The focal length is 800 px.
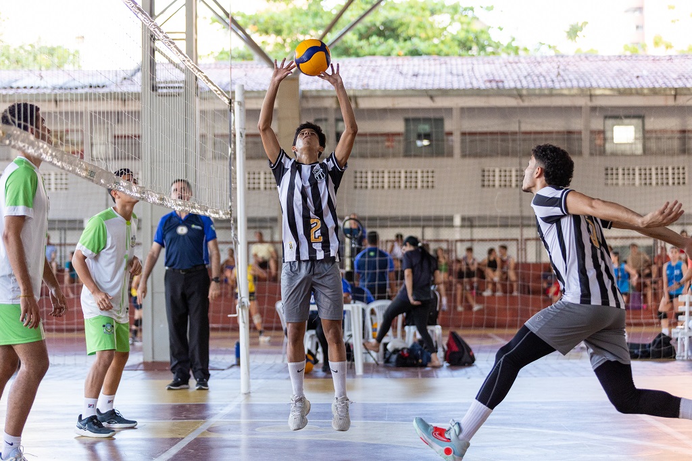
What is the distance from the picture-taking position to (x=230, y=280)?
63.0ft

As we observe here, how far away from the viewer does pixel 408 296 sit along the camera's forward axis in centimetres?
1105

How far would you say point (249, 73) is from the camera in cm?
2170

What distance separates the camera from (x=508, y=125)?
24.2m

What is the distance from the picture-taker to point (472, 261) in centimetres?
2114

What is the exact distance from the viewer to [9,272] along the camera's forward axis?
14.9 feet

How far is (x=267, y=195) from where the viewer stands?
81.9 ft

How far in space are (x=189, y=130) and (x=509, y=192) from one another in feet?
49.9

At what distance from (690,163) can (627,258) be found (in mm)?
4910

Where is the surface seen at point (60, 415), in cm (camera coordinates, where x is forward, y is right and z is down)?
(702, -251, 163)

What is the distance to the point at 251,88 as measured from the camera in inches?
749

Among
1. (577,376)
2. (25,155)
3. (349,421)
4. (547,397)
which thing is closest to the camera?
(25,155)

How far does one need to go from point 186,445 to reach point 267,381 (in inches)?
155

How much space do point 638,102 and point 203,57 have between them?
20.7 meters

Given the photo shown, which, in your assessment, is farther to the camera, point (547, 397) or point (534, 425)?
point (547, 397)

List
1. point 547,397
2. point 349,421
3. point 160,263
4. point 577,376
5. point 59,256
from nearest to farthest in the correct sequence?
point 349,421 < point 547,397 < point 577,376 < point 160,263 < point 59,256

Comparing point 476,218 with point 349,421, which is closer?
point 349,421

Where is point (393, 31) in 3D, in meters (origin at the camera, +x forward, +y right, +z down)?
(33.62, 2.01, -8.39)

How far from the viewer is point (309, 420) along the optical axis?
6582 millimetres

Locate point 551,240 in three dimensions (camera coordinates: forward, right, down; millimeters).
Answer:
(4484, 1156, 55)

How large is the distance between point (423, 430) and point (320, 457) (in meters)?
0.87

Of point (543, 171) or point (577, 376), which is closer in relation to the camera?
point (543, 171)

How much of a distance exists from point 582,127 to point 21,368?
21.3 meters
